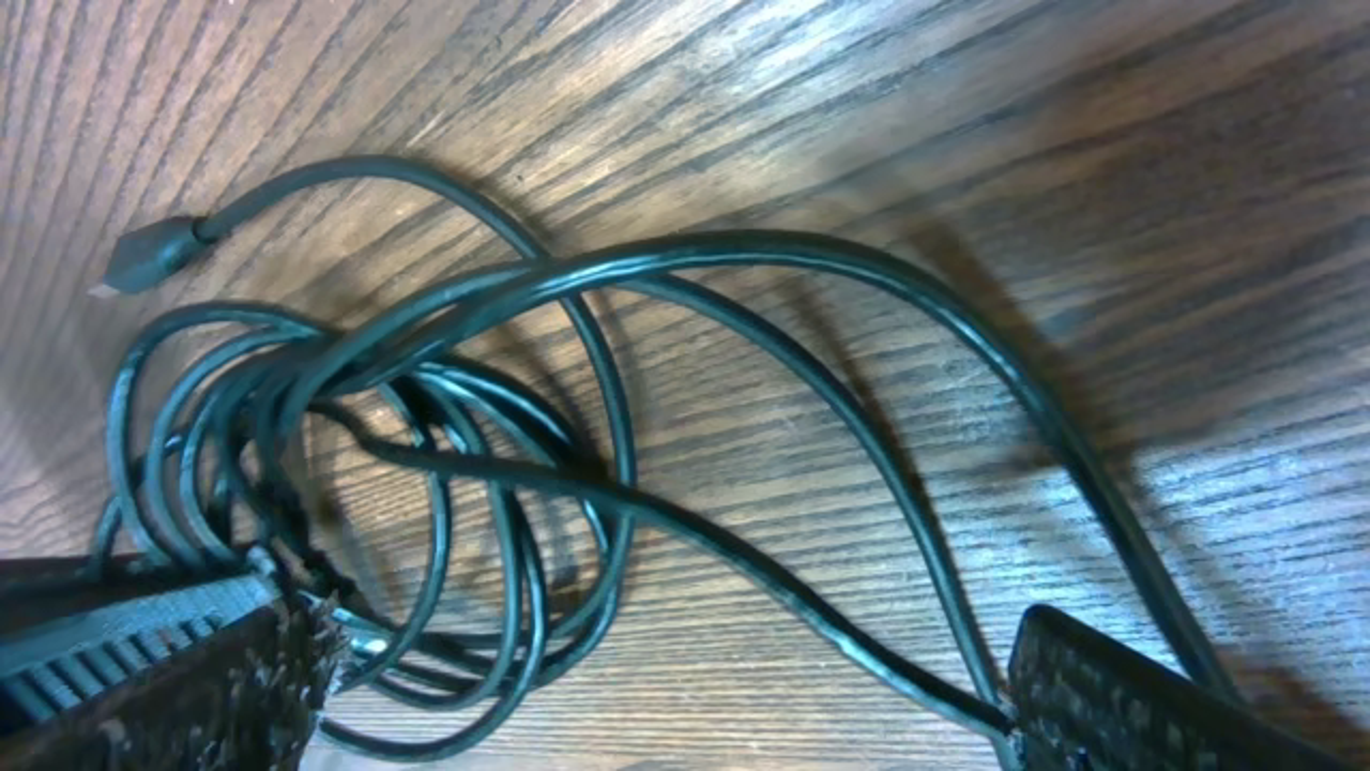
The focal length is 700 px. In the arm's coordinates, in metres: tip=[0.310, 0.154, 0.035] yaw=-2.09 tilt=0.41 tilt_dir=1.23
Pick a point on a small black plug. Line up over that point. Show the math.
Small black plug: at (159, 247)
Going straight down, the gripper lands at: (772, 462)
Error right in the picture ≈ -0.159 m
Error up in the picture ≈ 0.023 m
Picture right, in the arm's axes = (cos(yaw), sin(yaw)) = (cos(-2.09), sin(-2.09)) = (-0.496, -0.868)
Picture up, in the arm's axes = (-sin(yaw), cos(yaw)) = (0.868, -0.496)
Move = error right · picture right + error up · picture up = -0.159 · (-0.496, -0.868) + 0.023 · (0.868, -0.496) = (0.099, 0.127) m
New position = tip + move = (0.310, 0.154) + (0.099, 0.127) = (0.409, 0.281) m
Distance to move = √(0.099² + 0.127²) = 0.161 m
Lined up already (within 0.02 m)? 0.161 ≥ 0.02, so no
